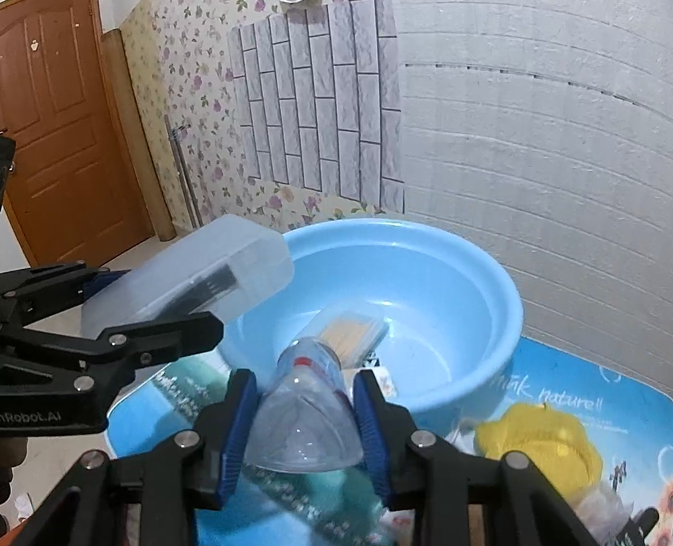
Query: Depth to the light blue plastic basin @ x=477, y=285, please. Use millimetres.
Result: 287mm
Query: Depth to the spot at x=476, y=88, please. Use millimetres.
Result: 571mm
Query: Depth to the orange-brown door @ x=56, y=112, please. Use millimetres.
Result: 1147mm
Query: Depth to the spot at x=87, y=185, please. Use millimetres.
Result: 1493mm
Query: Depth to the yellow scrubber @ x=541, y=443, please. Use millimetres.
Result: 160mm
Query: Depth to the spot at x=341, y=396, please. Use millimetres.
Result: 115mm
